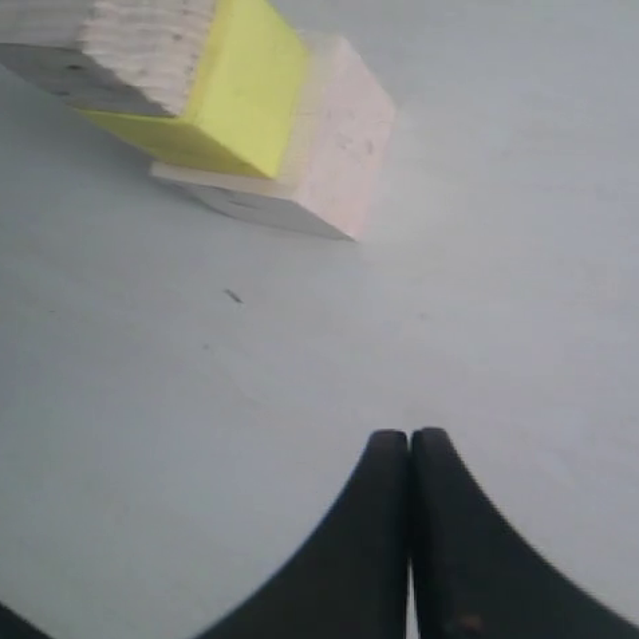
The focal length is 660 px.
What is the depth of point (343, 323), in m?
0.357
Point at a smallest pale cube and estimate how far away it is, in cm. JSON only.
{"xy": [320, 190], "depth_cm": 30.7}
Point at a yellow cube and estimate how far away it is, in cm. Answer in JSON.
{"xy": [232, 130], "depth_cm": 25.7}
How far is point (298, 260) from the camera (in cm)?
37.2
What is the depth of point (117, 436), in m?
0.391
